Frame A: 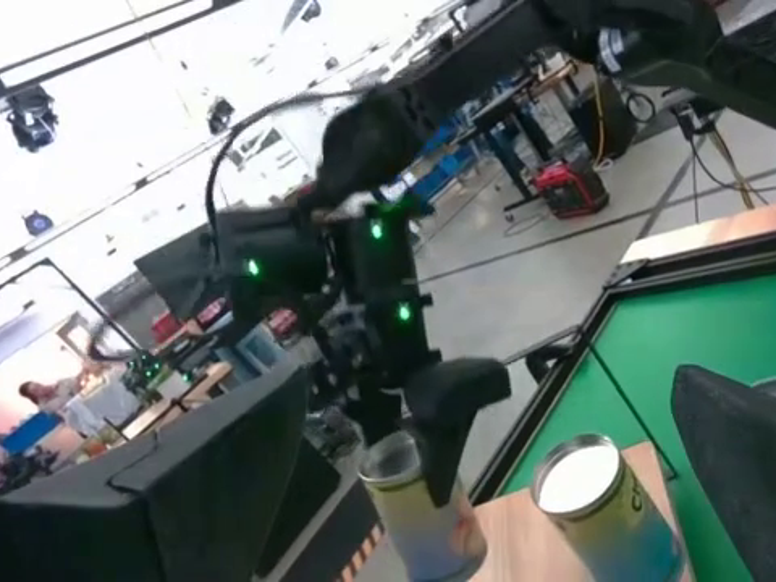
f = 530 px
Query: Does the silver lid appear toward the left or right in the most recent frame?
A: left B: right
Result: B: right
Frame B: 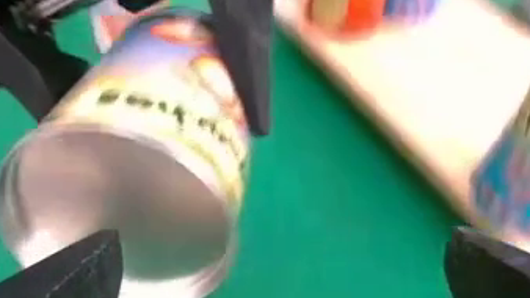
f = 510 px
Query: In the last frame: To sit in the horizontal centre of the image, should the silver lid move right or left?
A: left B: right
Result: B: right
